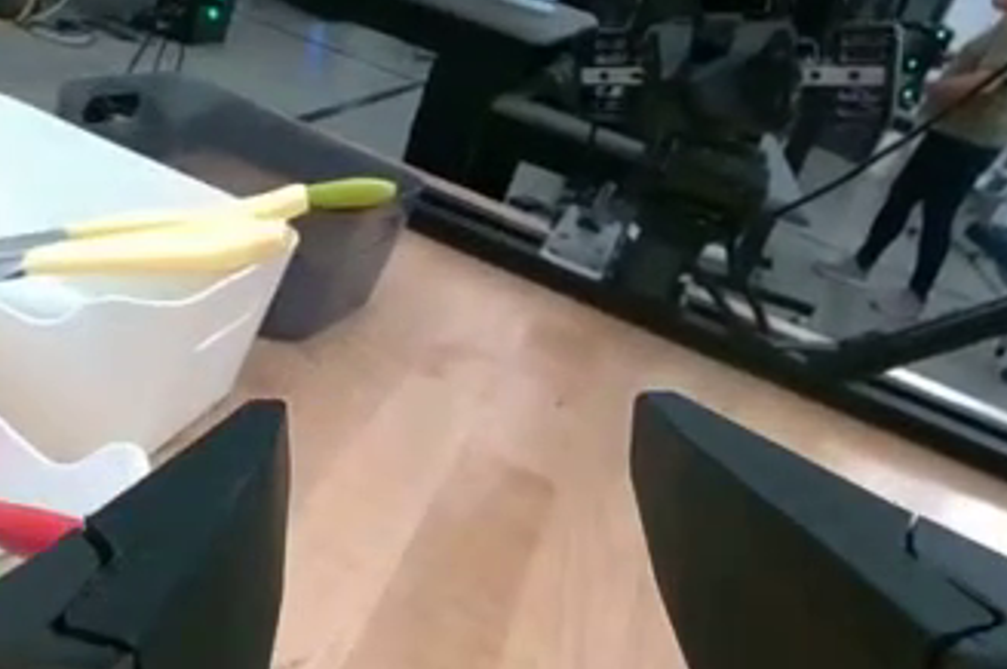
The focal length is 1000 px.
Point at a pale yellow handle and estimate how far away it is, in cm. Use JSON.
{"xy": [219, 243], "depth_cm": 42.2}
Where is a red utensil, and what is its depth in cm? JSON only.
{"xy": [23, 526], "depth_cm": 19.9}
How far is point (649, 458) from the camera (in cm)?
10.0
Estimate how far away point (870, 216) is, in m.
4.033
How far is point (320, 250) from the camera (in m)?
0.511
